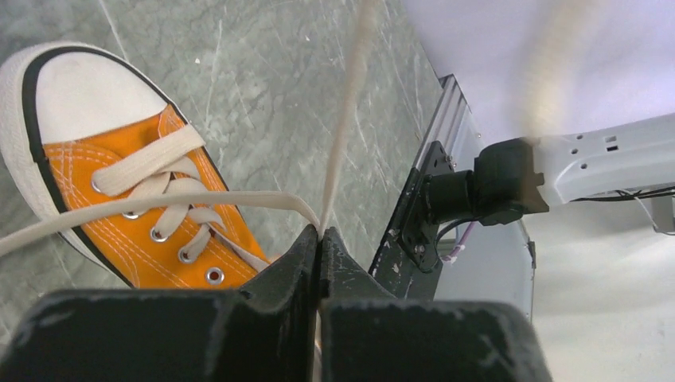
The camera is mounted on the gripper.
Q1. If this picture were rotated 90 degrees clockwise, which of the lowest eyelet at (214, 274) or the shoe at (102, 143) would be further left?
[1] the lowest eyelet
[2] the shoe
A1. [1] the lowest eyelet

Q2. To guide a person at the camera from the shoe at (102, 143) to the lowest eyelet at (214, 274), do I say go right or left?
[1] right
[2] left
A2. [1] right

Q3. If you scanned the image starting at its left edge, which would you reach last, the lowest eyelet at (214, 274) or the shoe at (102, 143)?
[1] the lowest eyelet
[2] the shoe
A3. [1] the lowest eyelet

